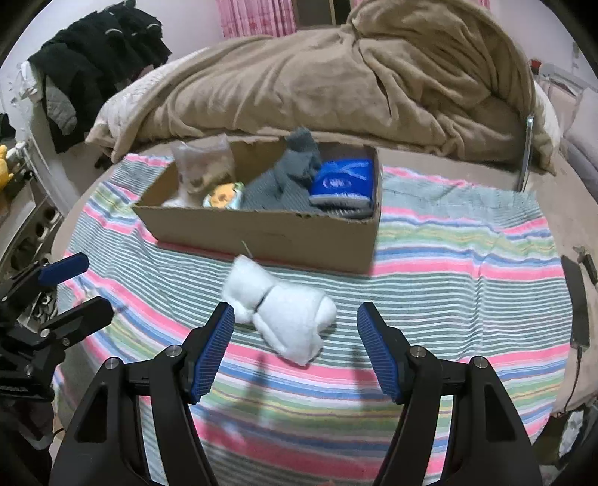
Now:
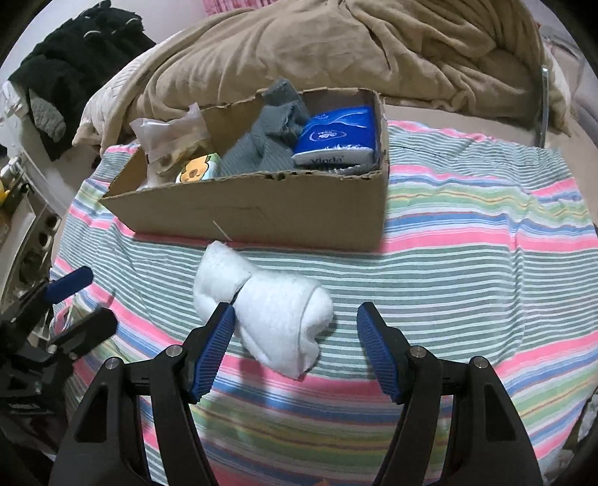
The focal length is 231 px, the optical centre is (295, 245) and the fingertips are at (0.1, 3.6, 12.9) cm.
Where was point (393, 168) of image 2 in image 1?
[384, 210]
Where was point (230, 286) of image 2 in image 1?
[258, 292]
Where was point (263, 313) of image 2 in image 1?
[285, 313]
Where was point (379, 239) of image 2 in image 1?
[369, 265]
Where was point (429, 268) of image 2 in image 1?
[405, 288]
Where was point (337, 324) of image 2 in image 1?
[337, 324]
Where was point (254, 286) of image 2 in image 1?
[277, 293]
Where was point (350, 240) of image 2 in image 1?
[347, 265]
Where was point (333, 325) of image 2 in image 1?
[334, 325]
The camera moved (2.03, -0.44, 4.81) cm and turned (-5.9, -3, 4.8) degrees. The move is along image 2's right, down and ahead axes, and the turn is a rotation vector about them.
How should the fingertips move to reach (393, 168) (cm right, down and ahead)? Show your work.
Same point in image 1: (384, 210)
Lens distortion: too large to triangulate
Depth by eye ≈ 18.5 cm
Right of the camera ≈ 8.8 cm
Down from the camera ≈ -6.8 cm
Offset = (right, down, depth) − fingertips = (8.8, -6.8, 18.5) − (0.1, 3.6, 12.9) = (8.7, -10.4, 5.6) cm
Between the fingers? no
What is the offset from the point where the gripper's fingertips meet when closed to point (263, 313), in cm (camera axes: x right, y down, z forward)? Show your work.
Same point in image 1: (285, 313)
Lens distortion: small
Without the rotation = (285, 313) rotated by (5.9, 3, -4.8) degrees = (302, 288)
Shift in x = 302 − 263 = 39 px
Pixels from centre = 302 − 295 = 7 px
Depth = (focal length × move right − pixels from centre × move ahead) ÷ shift = (231 × 2.03 − 7 × 4.81) ÷ 39 = (468.93 − 33.67) ÷ 39 = 435.26 ÷ 39 = 11.2 cm
Right of the camera ≈ -1.6 cm
Down from the camera ≈ 3.5 cm
Offset = (right, down, depth) − fingertips = (-1.6, 3.5, 11.2) − (0.1, 3.6, 12.9) = (-1.7, -0.1, -1.7) cm
Between the fingers? yes
